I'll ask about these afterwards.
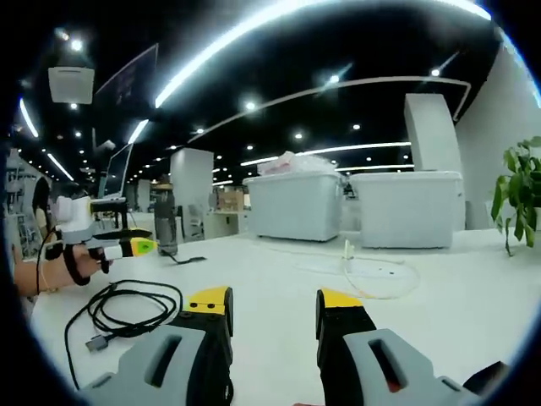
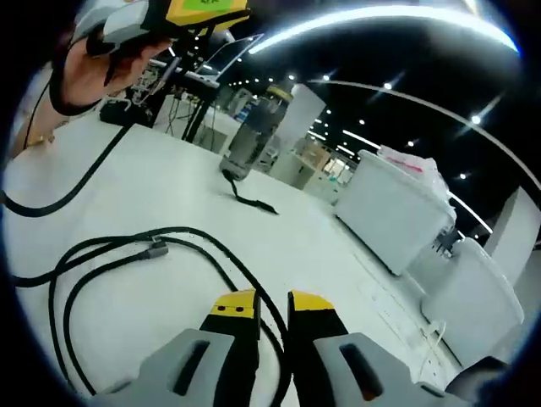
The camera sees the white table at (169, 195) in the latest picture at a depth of 0.201m.
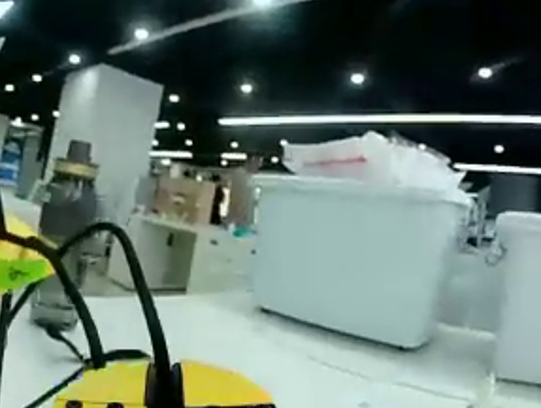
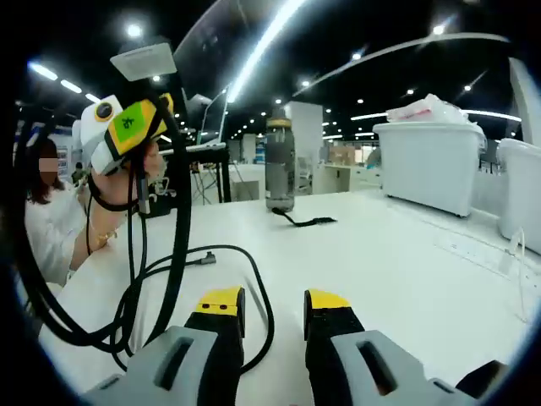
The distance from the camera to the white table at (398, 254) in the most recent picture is 0.216m.
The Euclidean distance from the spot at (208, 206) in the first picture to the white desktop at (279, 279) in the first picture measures 4.415m.
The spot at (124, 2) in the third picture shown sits 3.566m from the camera.
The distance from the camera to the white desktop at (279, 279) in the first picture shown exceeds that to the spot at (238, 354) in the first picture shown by 0.213m.
